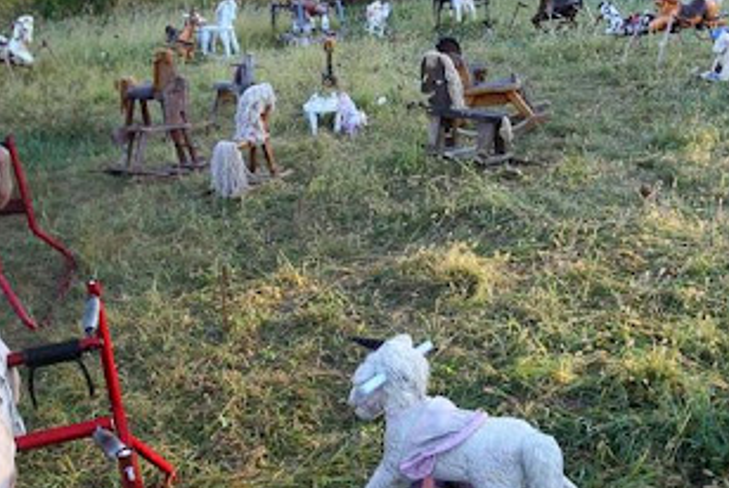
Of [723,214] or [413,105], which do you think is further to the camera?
[413,105]

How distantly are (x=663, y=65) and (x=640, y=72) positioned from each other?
43cm

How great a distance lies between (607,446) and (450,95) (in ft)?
12.4

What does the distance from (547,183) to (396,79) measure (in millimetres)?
3527

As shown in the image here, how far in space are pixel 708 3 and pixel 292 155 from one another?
4711mm

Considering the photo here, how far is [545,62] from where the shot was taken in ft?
31.9

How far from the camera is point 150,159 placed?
7.08m

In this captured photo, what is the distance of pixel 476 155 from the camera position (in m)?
6.23

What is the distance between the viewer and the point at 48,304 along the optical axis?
4.76 m

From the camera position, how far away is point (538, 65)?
31.6 ft

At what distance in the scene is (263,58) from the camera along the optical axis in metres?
10.5

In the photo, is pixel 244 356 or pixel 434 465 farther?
pixel 244 356

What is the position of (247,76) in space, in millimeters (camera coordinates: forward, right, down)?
(6971, -896, -1302)

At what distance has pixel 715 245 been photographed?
436 centimetres

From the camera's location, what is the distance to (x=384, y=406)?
247 centimetres

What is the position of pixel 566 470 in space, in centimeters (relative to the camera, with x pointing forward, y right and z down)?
(283, 67, 74)

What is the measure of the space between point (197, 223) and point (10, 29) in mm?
9100

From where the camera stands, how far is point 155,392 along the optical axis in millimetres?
3671

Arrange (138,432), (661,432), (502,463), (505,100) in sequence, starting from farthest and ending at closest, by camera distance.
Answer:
1. (505,100)
2. (138,432)
3. (661,432)
4. (502,463)

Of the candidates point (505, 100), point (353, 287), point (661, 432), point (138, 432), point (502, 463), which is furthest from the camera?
point (505, 100)

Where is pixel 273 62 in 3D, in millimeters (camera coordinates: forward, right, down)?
(9981, -997, -2028)

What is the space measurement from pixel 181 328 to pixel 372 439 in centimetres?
137

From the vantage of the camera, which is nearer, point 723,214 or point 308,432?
point 308,432
